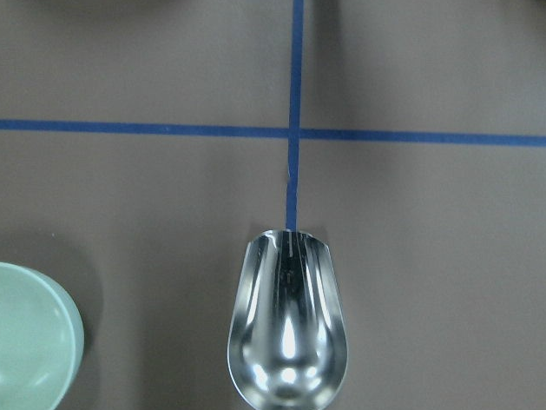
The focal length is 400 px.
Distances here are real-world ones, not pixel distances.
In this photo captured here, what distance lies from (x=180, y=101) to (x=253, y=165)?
91 millimetres

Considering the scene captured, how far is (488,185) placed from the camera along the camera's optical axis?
0.366m

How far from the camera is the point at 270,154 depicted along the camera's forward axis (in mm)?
372

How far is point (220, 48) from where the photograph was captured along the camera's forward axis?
38.0 cm

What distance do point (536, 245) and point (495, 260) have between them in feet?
0.131

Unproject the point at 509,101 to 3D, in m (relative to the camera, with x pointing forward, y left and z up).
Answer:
(0.371, -0.219, 0.096)

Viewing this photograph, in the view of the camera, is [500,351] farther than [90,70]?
No

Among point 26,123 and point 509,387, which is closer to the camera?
point 509,387

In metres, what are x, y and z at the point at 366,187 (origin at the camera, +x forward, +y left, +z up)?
(0.368, -0.086, 0.016)

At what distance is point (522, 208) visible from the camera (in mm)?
365

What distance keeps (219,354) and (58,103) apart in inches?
10.93

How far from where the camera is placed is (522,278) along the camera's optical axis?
36.1 cm

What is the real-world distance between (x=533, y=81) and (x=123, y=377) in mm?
464

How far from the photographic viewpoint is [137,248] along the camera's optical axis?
14.53 inches

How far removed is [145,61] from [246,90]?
101mm

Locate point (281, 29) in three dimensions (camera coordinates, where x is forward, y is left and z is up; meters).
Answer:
(0.380, -0.008, 0.166)

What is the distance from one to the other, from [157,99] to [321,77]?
6.12 inches

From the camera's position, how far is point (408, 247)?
14.34 inches

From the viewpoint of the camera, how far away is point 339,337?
1.112ft

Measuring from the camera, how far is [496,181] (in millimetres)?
366
